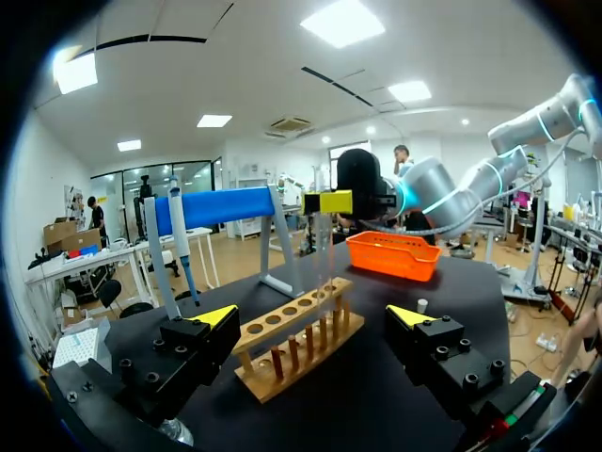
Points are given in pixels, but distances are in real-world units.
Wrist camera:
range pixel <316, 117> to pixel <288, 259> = 409 centimeters.
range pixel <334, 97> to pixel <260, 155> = 276 centimeters.
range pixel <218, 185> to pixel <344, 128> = 384 centimeters.
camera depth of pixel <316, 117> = 367 centimeters.
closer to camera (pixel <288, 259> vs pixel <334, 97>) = Pixel <288, 259>.
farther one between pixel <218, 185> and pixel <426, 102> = Pixel <218, 185>.
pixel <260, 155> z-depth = 488 centimeters.
